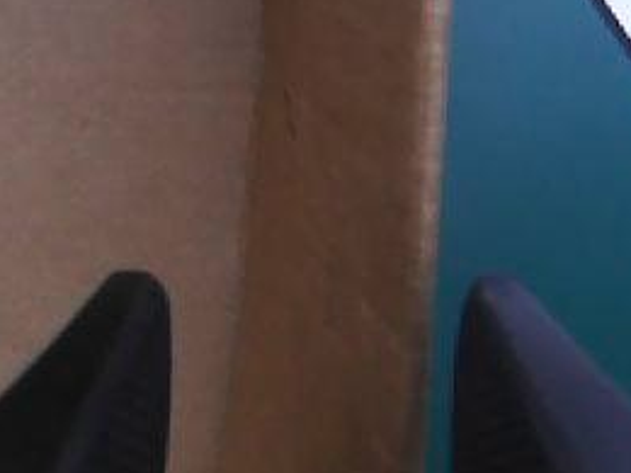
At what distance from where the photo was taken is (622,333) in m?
0.256

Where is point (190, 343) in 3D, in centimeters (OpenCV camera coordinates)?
(-2.2, 1.8, 21.2)

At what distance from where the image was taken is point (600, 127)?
0.245m

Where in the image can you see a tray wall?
(350, 3)

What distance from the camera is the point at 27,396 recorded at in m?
0.095

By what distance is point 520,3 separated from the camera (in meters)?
0.237

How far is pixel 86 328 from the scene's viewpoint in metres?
0.106

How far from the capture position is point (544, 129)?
0.243 m

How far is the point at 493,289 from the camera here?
11.7 cm

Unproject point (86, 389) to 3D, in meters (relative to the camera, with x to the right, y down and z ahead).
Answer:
(-0.018, 0.012, 0.096)

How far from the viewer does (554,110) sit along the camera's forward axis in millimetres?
243
